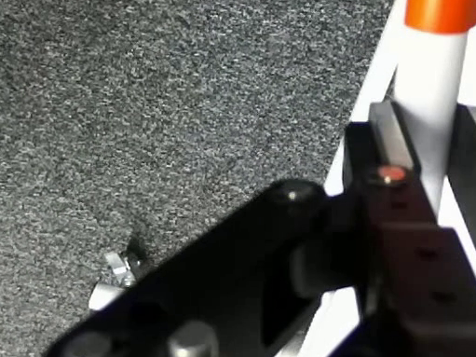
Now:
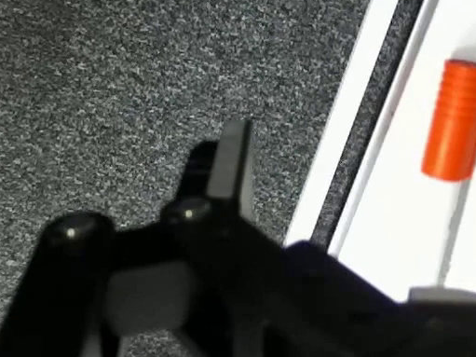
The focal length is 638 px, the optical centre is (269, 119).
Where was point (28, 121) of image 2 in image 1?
[78, 63]
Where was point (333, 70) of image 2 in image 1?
[376, 15]
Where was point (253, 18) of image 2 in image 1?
out of view
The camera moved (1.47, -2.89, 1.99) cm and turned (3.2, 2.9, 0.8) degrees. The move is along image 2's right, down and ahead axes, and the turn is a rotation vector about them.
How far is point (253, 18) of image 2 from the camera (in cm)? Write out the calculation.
Match in image 1: out of view, so can't triangulate
Estimated depth ≈ 89.7 cm
